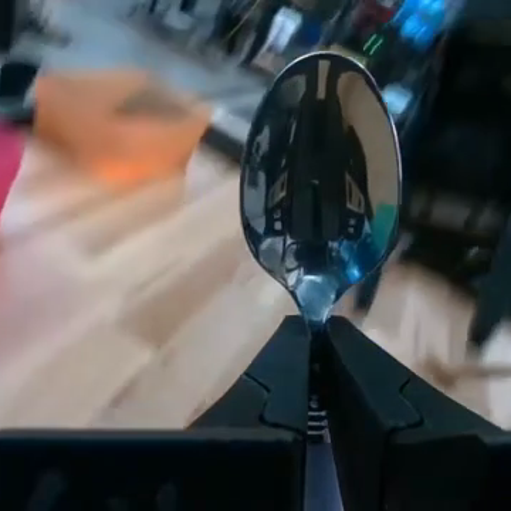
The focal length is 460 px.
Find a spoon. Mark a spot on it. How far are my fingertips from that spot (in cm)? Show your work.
Where the fingertips would meet: pixel (319, 339), depth ≈ 11.0 cm
Spoon: pixel (320, 178), depth ≈ 10.3 cm
Ahead = object depth - fingertip depth = 10.3 - 11.0 = -0.7 cm
Right of the fingertips ≈ 0.0 cm
Down from the fingertips ≈ -3.7 cm
Total distance = √(ahead² + right² + down²) = √((-0.7)² + 0.0² + (-3.7)²) = 3.8 cm
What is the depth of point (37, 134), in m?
0.470
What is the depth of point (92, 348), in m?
0.289
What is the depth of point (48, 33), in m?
3.779
